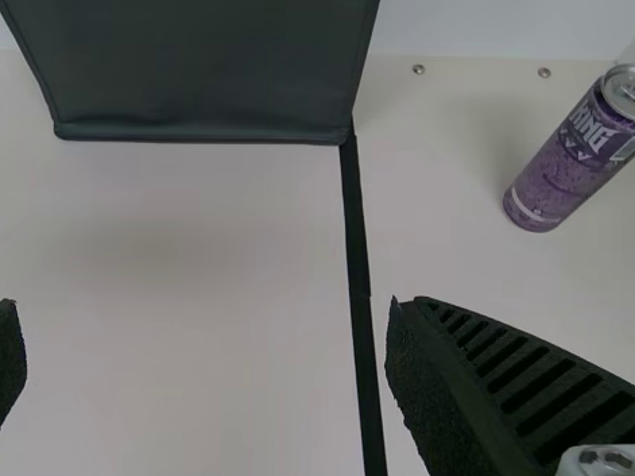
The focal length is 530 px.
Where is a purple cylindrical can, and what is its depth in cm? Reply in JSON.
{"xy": [627, 105], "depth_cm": 36.8}
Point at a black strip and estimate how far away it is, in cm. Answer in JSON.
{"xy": [352, 189], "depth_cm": 51.9}
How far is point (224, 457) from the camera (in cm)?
41.3
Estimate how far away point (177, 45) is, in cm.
44.2
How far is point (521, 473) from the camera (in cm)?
6.7
